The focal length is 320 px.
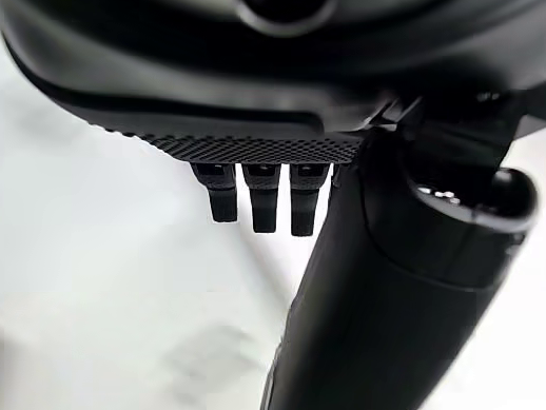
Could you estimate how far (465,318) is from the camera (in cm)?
5.8

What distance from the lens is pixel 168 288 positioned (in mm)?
639

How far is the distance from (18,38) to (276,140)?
4.9 centimetres

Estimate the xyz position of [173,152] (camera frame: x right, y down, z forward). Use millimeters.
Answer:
(-27, -14, 91)

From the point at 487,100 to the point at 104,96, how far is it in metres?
0.066

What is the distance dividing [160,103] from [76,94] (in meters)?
0.014

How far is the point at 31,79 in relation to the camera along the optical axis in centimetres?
7.0

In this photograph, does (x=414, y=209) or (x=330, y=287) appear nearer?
(x=414, y=209)

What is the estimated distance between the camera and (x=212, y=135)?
7.4 centimetres

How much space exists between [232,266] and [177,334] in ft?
0.504

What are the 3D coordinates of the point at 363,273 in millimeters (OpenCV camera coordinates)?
(18, 14, 62)

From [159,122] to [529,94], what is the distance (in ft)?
0.227

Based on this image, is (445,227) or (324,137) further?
(324,137)

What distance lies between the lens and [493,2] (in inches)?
1.87

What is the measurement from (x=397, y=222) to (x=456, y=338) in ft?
0.098

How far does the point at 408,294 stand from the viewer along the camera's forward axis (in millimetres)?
60

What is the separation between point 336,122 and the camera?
6.6 cm

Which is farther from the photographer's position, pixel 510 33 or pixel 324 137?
pixel 324 137

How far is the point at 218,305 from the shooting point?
1.909 feet

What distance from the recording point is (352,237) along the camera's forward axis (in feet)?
0.207

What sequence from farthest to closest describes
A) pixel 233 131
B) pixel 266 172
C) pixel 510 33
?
pixel 266 172, pixel 233 131, pixel 510 33

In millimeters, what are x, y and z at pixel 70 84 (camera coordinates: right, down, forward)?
(-32, -19, 54)

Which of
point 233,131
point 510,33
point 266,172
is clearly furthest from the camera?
point 266,172
